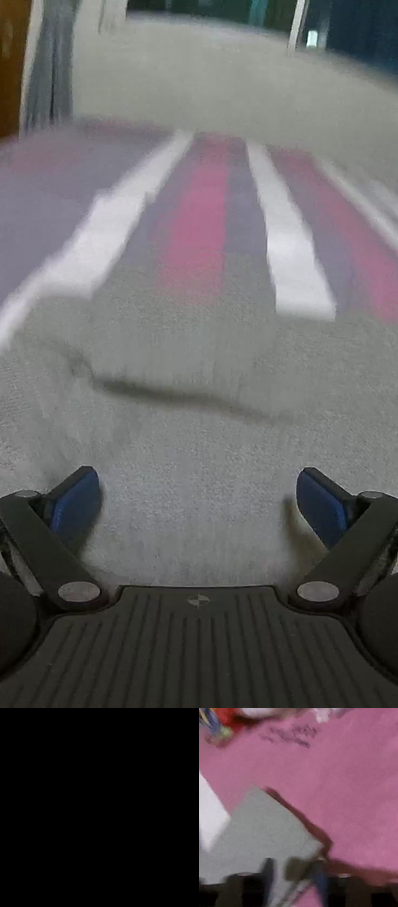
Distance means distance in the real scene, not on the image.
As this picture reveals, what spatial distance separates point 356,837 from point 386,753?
7.9 cm

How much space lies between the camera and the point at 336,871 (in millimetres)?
165

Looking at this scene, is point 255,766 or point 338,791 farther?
point 255,766

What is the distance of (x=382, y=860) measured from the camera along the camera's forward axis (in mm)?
144

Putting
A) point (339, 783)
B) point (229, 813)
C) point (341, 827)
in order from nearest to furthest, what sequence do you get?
point (341, 827) → point (339, 783) → point (229, 813)

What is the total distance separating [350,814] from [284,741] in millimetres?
191

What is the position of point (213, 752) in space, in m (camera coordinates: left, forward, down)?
(0.240, 0.618, -0.157)

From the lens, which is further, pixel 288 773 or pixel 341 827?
pixel 288 773

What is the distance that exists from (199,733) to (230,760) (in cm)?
86.2

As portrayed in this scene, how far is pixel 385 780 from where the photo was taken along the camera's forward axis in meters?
0.176

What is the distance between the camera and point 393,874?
0.438ft

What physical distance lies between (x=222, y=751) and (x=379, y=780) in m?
0.462

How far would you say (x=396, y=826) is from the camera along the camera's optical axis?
149 mm

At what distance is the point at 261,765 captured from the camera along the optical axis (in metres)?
0.344

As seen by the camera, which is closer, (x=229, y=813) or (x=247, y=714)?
(x=229, y=813)

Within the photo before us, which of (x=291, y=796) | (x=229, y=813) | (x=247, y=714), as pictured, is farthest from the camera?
(x=247, y=714)

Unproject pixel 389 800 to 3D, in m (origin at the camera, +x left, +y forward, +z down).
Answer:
(-0.068, 0.164, -0.006)

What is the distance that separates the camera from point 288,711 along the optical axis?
0.374 metres

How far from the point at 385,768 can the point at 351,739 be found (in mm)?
65

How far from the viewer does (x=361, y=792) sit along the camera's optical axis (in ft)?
0.613

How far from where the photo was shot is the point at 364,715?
0.782 ft

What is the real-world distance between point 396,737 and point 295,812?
0.398 feet

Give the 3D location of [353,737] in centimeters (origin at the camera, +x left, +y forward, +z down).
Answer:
(-5.8, 23.2, -7.3)
